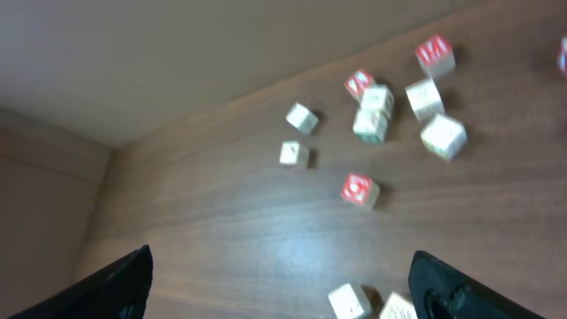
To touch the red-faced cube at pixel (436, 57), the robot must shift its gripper 18 cm right, 4 cm up and 28 cm forward.
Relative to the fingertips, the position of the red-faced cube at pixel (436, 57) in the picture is higher.
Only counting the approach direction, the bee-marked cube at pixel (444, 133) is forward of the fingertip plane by 21 cm.
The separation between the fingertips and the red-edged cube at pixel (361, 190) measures 25 cm.
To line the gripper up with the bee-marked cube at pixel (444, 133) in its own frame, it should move 17 cm right and 3 cm down.
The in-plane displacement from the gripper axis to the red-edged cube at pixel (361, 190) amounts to 9 cm right and 10 cm down.
